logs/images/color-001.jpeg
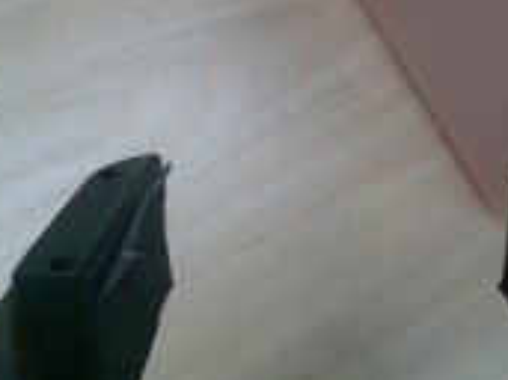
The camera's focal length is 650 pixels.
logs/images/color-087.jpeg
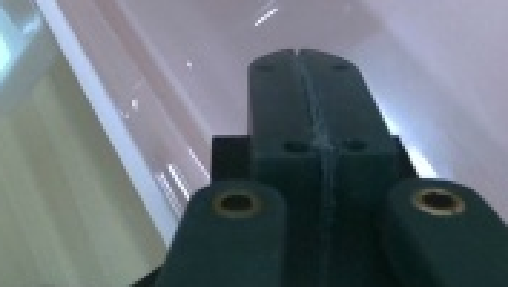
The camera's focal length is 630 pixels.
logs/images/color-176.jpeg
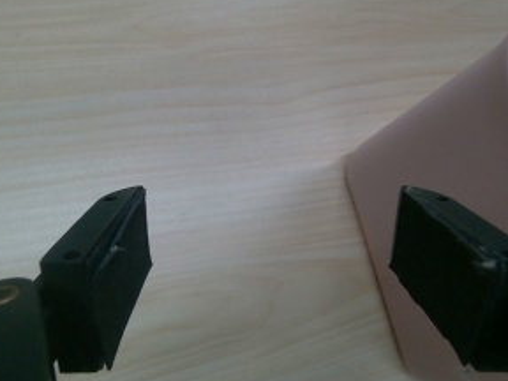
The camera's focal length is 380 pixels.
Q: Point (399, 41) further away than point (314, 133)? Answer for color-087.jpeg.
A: Yes
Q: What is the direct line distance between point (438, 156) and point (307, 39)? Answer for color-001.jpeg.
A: 2.5 inches
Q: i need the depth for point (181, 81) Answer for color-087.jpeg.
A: 9.5 inches
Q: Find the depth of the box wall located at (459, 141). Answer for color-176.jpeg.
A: 6.1 inches
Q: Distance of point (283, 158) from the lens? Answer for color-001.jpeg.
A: 8.6 inches
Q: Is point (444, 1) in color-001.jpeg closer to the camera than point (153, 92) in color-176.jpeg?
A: Yes
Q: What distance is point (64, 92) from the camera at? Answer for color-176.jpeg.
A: 8.3 inches
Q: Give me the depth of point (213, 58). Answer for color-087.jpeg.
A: 9.5 inches
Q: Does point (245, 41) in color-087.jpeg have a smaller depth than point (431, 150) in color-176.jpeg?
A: No
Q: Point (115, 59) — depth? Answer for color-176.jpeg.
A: 8.7 inches
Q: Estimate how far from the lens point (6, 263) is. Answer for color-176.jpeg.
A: 7.3 inches
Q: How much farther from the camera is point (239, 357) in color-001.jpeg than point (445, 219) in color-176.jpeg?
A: 4.8 inches
